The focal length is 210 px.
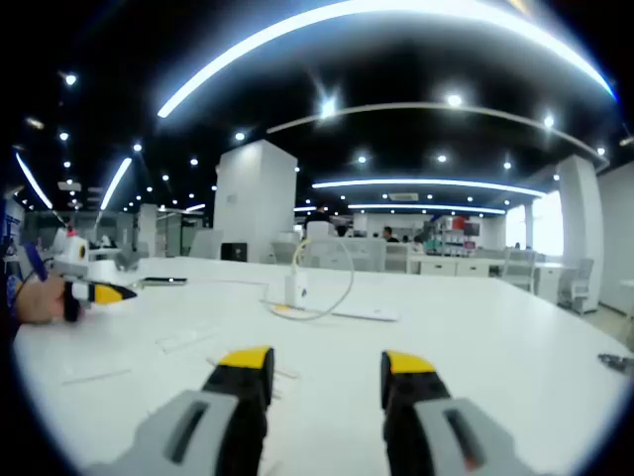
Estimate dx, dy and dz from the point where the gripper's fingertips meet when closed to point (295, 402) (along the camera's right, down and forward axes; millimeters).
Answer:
(-35, 67, 12)

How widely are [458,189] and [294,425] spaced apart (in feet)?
18.54

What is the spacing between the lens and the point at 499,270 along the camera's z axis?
1.66 m

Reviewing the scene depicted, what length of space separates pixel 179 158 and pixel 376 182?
4.29 m

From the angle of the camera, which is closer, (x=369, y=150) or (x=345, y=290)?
(x=345, y=290)

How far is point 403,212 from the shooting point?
4.75 meters

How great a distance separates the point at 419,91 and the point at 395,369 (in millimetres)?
2844

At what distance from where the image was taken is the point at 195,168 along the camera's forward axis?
11.492ft

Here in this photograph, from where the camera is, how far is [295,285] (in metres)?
0.41

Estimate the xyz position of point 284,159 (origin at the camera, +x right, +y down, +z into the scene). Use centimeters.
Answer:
(-65.6, -157.8, 319.3)

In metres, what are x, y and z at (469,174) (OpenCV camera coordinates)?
(3.188, -1.754, 3.539)

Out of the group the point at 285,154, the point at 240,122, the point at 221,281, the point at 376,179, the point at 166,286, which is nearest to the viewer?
the point at 166,286

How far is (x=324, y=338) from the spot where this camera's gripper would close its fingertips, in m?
0.16

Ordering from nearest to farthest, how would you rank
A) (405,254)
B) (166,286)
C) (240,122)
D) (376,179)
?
(166,286) → (405,254) → (240,122) → (376,179)

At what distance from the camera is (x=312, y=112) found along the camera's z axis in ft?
7.78

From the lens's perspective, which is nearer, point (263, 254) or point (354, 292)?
point (354, 292)

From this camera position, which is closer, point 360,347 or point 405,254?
point 360,347

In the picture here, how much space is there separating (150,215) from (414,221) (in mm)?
7111

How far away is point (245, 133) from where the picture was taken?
271.8 cm

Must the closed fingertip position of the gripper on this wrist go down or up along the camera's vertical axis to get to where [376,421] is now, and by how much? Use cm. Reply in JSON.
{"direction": "down", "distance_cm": 6.9}

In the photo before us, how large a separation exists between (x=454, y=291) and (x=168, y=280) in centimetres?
87.5

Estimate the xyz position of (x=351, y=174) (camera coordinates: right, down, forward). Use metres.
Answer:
(0.621, -1.827, 4.524)

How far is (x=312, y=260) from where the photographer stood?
1.24 metres

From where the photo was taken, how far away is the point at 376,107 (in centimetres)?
204.6

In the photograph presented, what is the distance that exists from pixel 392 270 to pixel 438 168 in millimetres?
3145

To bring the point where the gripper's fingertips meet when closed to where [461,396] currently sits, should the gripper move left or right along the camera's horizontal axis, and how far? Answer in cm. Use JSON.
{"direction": "right", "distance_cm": 11.0}

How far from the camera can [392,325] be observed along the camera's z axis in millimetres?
317
